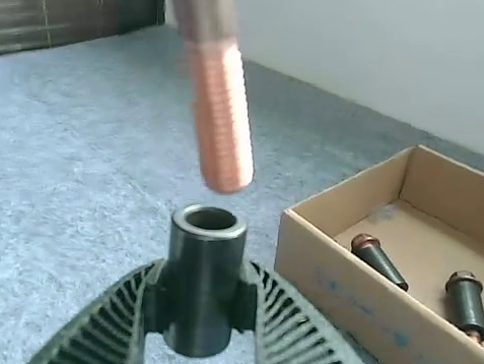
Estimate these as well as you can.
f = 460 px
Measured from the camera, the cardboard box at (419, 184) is 35.5 cm away.
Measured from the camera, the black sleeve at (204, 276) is 10.7 cm away.
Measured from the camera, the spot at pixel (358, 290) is 25.0 cm away.
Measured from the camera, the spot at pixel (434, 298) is 29.1 cm away.
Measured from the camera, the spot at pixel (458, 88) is 45.9 cm away.
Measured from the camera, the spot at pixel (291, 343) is 9.2 cm away.
